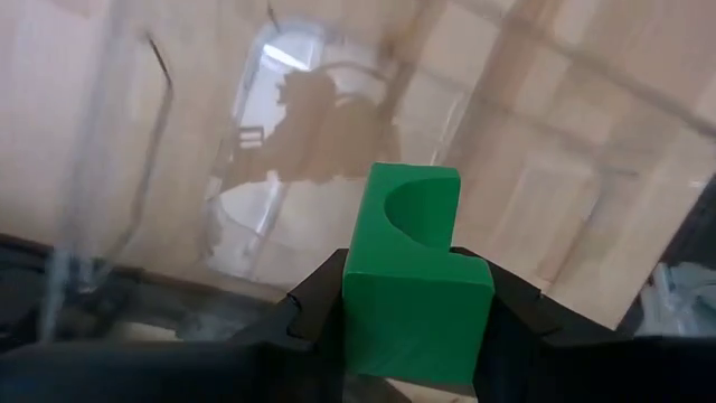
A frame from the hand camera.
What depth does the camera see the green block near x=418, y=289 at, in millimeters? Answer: 72 mm
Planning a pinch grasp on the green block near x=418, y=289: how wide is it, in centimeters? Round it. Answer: 3 cm
